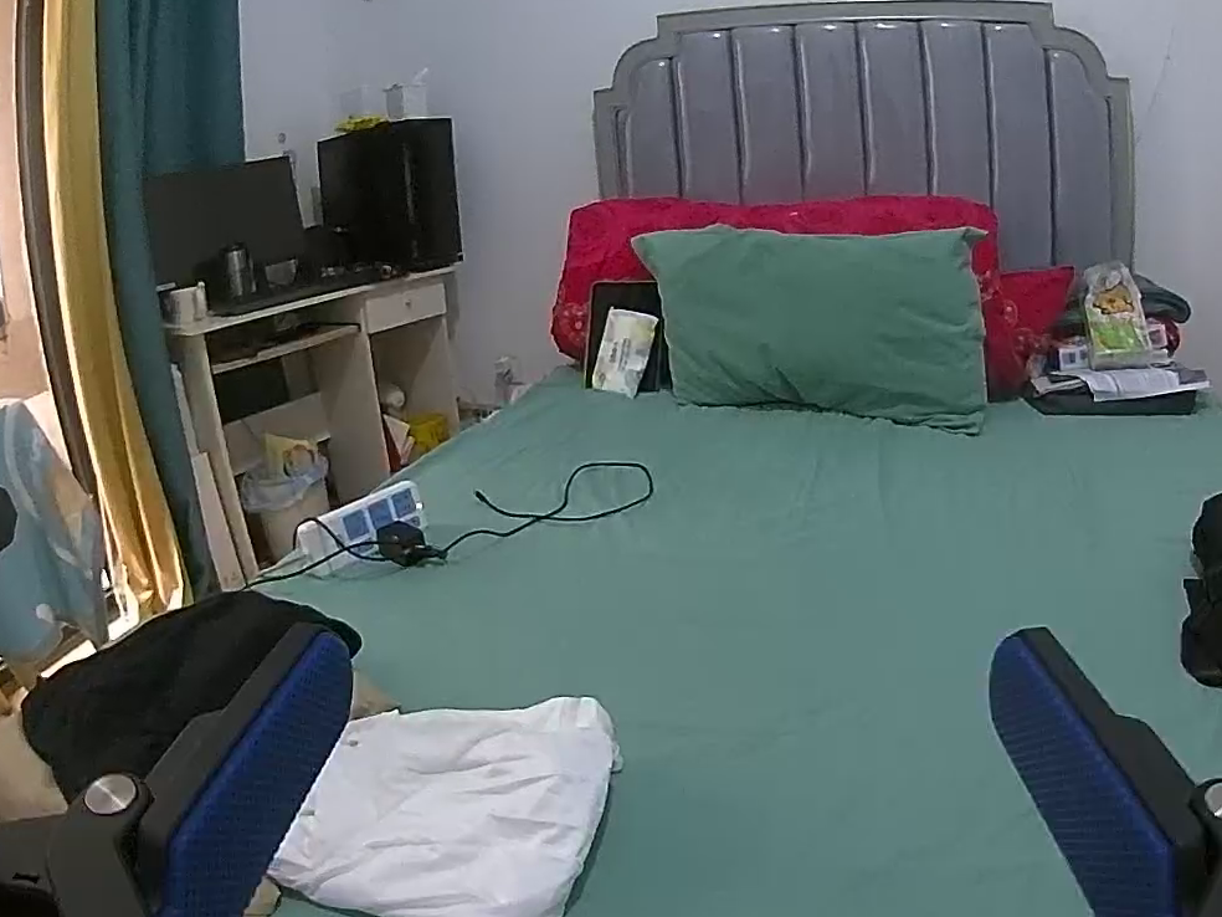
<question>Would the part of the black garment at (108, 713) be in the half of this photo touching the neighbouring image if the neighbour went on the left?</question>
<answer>yes</answer>
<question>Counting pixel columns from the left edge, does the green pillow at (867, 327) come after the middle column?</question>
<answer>yes</answer>
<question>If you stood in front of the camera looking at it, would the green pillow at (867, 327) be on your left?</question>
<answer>yes</answer>
